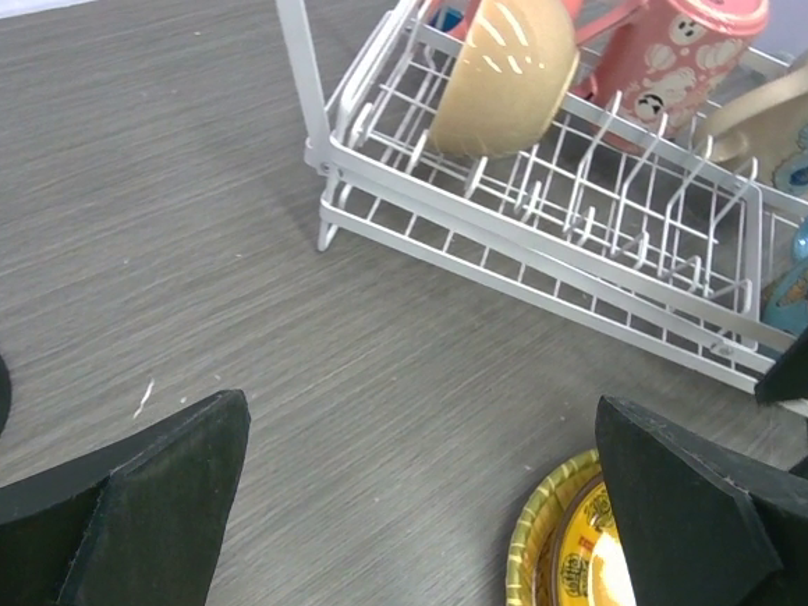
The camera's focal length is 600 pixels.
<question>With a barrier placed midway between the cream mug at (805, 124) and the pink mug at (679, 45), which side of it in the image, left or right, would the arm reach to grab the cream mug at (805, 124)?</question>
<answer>right</answer>
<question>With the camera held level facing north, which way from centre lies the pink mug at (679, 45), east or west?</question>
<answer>east</answer>
